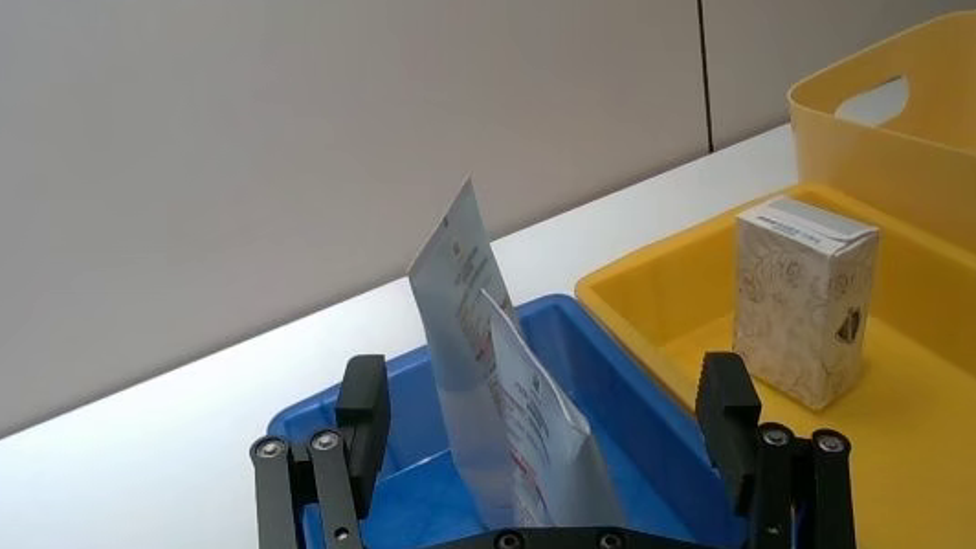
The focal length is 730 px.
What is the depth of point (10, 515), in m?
0.434
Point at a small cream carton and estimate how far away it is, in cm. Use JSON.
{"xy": [806, 300], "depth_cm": 35.5}
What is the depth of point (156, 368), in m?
0.535
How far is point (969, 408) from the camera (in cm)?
36.9
